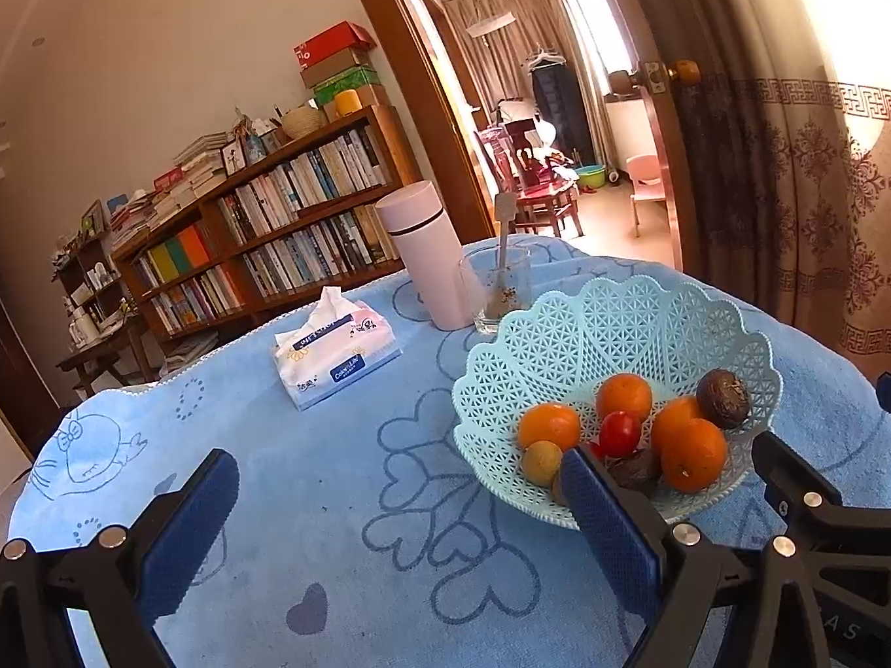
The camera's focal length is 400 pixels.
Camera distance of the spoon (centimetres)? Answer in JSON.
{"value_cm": 41.0}
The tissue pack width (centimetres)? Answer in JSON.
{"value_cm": 12.5}
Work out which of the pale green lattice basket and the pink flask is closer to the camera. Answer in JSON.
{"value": "pale green lattice basket"}
